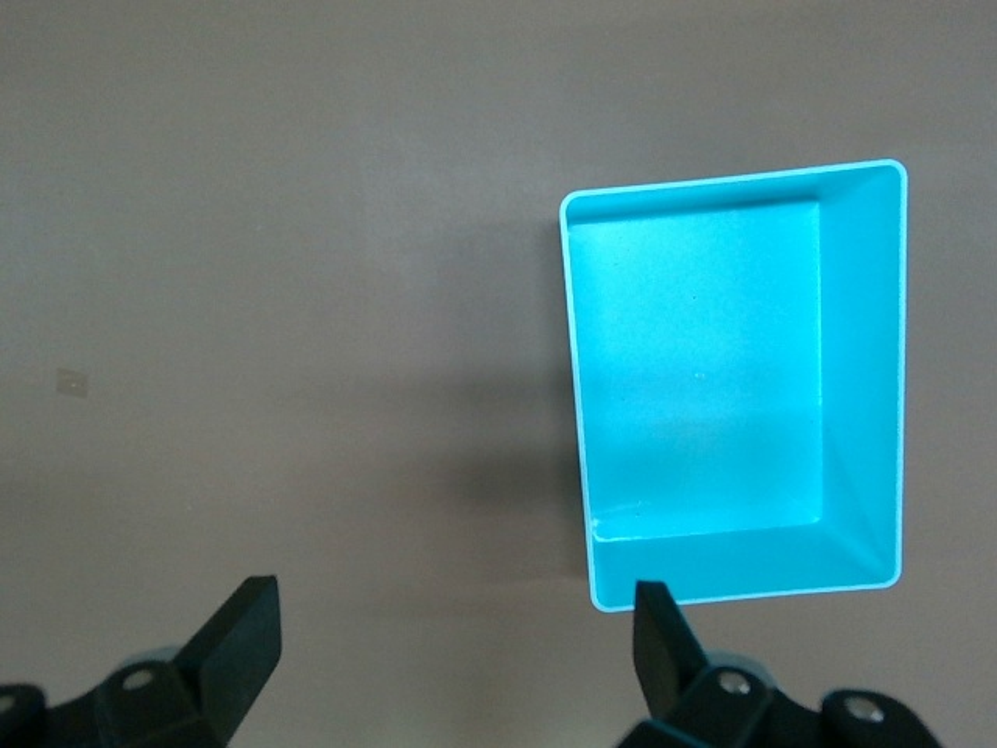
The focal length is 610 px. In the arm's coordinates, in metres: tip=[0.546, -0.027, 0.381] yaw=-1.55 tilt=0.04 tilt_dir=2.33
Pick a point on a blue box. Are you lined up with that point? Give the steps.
Blue box: pixel (860, 391)
Going straight down, the gripper lands at: (497, 383)
Gap right in the picture: about 0.294 m
Gap up in the picture: about 0.000 m
Picture right, in the arm's axes = (cos(yaw), sin(yaw)) = (cos(-1.55), sin(-1.55)) = (0.021, -1.000)
Picture up, in the arm's axes = (-sin(yaw), cos(yaw)) = (1.000, 0.021)
Move = gap right * picture right + gap up * picture up = 0.294 * (0.021, -1.000) + 0.000 * (1.000, 0.021) = (0.006, -0.294) m
Goal = tip + move = (0.546, -0.027) + (0.006, -0.294) = (0.552, -0.321) m
Length of the move = sqrt(0.006^2 + (-0.294)^2) = 0.294 m
Lined up (within 0.02 m)? 0.294 >= 0.02, so no
